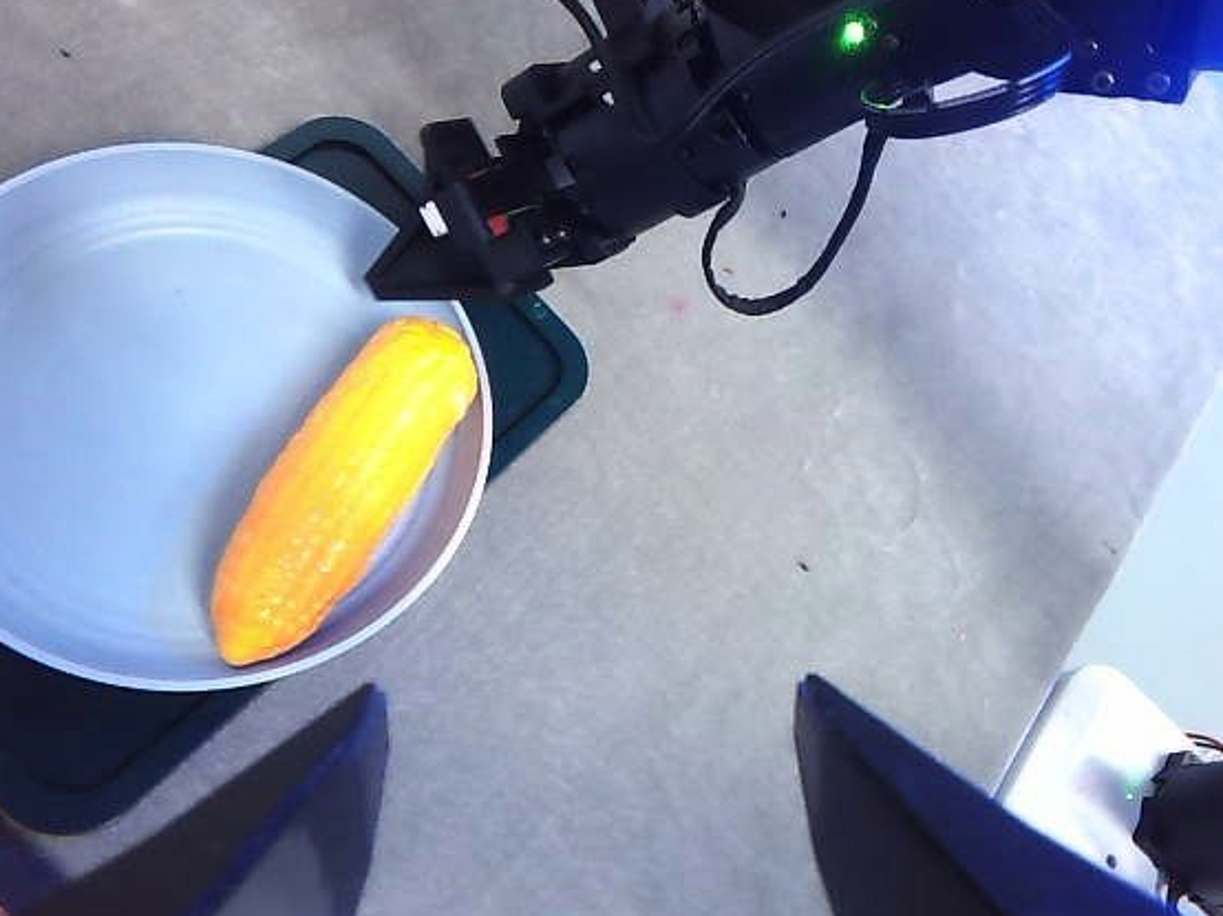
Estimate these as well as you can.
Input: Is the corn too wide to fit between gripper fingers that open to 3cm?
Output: Yes
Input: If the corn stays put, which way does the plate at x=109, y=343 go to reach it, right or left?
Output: Right
